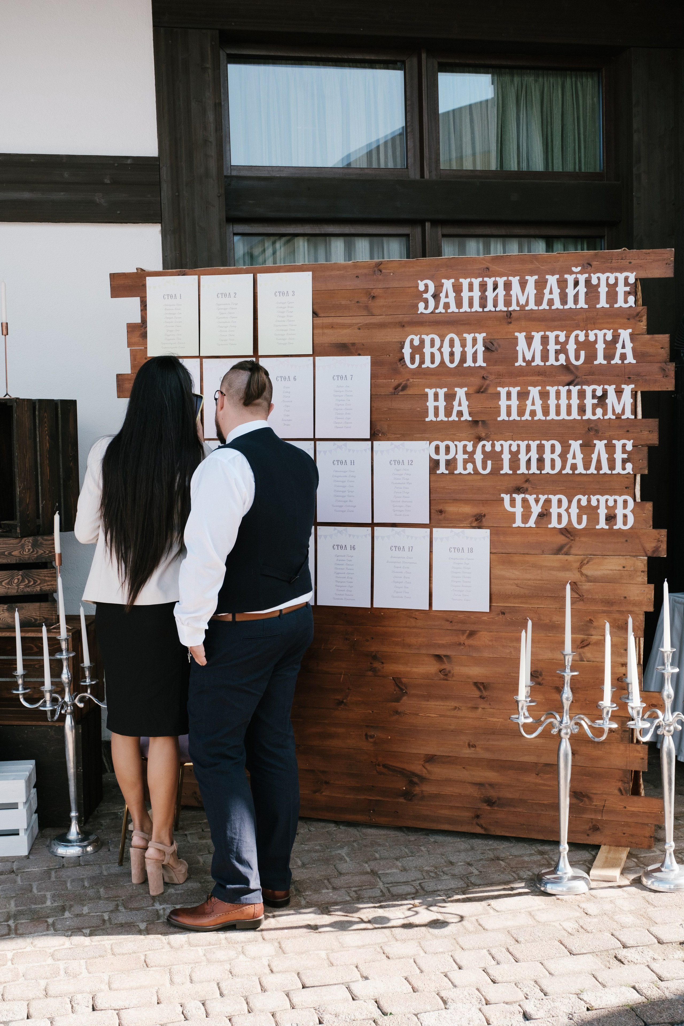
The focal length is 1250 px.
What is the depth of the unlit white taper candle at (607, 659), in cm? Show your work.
Endpoints: (609, 624), (607, 706)
Actual span ≈ 25.9 cm
Apparent span = √((609 − 607)² + (706 − 624)²) = 82 px
Depth = focal length × actual span ÷ apparent span = 1250 × 25.9 ÷ 82 = 394.8 cm
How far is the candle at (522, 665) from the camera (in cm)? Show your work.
Endpoints: (522, 630), (521, 700)
Actual span ≈ 22.4 cm
Apparent span = √((522 − 521)² + (700 − 630)²) = 70 px
Depth = focal length × actual span ÷ apparent span = 1250 × 22.4 ÷ 70 = 400.0 cm
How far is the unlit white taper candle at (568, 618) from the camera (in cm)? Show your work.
Endpoints: (568, 582), (568, 653)
Actual span ≈ 23.1 cm
Apparent span = 653 − 582 = 71 px
Depth = focal length × actual span ÷ apparent span = 1250 × 23.1 ÷ 71 = 406.7 cm
